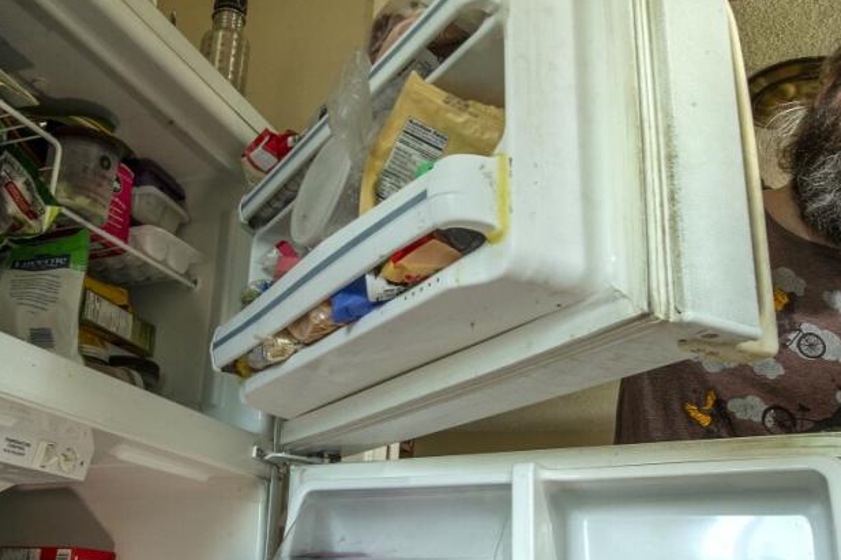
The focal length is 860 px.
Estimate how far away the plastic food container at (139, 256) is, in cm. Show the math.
Opposite edges: (90, 256), (201, 255)
Actual size ~ 15.9 cm
Size in the image = sqrt((201 - 90)**2 + (256 - 255)**2) = 111 px
Depth = focal length * actual size / size in the image = 860 * 15.9 / 111 = 123.2 cm
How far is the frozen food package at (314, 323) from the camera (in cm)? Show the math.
Opposite edges: (285, 334), (332, 304)
Actual size ~ 5.5 cm
Size in the image = sqrt((332 - 285)**2 + (334 - 304)**2) = 56 px
Depth = focal length * actual size / size in the image = 860 * 5.5 / 56 = 84.5 cm
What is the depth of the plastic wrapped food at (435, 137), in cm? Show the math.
Opposite edges: (418, 75), (362, 213)
Actual size ~ 13.7 cm
Size in the image = sqrt((418 - 362)**2 + (213 - 75)**2) = 149 px
Depth = focal length * actual size / size in the image = 860 * 13.7 / 149 = 79.1 cm
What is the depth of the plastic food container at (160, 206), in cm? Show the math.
Opposite edges: (132, 212), (187, 212)
Actual size ~ 8.0 cm
Size in the image = 187 - 132 = 55 px
Depth = focal length * actual size / size in the image = 860 * 8.0 / 55 = 125.1 cm
